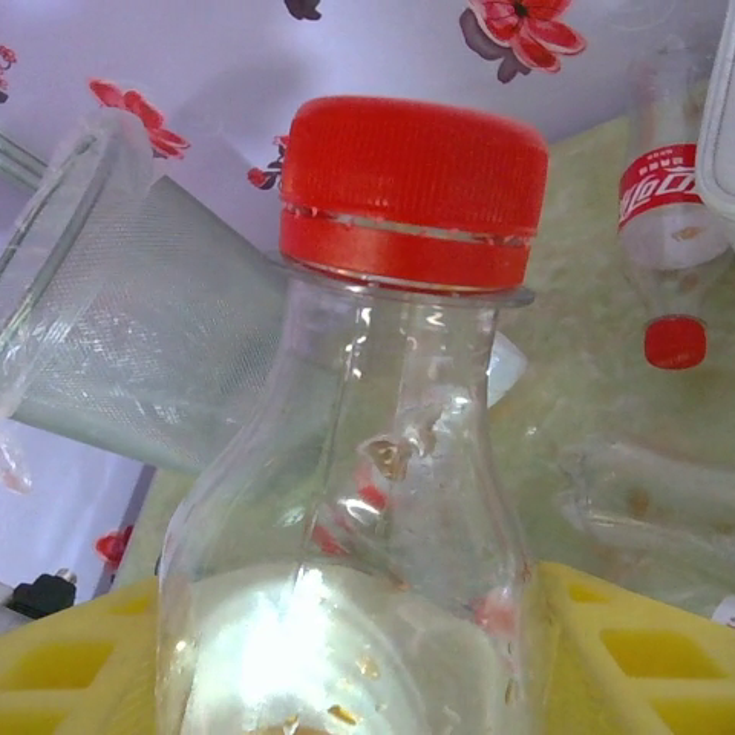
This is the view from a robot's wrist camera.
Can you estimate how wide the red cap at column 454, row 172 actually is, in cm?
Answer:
From the image, the width of the red cap at column 454, row 172 is estimated at 1.9 centimetres.
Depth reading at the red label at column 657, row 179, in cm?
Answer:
The red label at column 657, row 179 sits 34.4 centimetres from the camera.
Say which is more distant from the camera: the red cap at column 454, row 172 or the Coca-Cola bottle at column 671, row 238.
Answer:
Depth comparison of the red cap at column 454, row 172 and the Coca-Cola bottle at column 671, row 238: the farther is the Coca-Cola bottle.
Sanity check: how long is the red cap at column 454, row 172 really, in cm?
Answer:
At full length, the red cap at column 454, row 172 measures close to 3.0 centimetres.
